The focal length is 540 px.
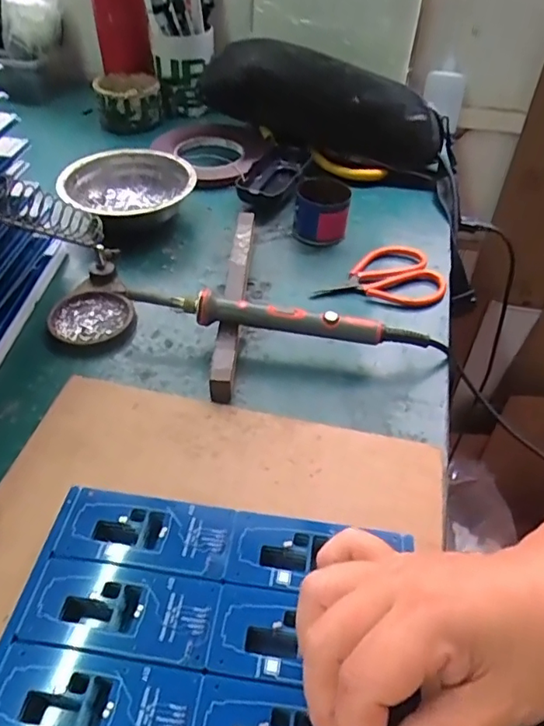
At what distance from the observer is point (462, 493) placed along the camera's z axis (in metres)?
0.91

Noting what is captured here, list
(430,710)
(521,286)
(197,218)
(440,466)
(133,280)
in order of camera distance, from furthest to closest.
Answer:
(521,286) > (197,218) > (133,280) > (440,466) > (430,710)

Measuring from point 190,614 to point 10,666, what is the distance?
82 mm

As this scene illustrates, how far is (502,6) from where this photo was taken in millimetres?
542

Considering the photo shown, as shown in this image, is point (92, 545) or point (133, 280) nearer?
point (92, 545)

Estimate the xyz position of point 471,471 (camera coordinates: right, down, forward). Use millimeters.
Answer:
(339, 184, 912)

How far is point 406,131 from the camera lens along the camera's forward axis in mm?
582

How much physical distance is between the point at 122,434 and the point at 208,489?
72mm

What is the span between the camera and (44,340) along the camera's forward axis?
1.349 feet

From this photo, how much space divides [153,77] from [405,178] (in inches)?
13.79

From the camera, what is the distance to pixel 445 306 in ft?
1.50

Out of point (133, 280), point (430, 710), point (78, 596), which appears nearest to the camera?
point (430, 710)

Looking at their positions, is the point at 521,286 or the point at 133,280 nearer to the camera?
the point at 133,280

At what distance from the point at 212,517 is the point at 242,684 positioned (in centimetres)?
8.4

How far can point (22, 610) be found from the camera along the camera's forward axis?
259 millimetres

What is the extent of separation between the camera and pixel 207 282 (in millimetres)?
471

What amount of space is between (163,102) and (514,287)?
576 mm

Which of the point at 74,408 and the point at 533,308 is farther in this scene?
the point at 533,308

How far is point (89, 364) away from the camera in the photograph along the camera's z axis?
40.0 centimetres

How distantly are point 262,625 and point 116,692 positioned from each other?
7.0cm

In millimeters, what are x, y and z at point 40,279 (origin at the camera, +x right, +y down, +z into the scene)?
(-200, -72, 465)

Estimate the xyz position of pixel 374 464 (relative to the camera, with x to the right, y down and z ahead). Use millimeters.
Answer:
(67, 66, 352)

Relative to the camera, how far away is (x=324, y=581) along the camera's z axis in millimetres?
229
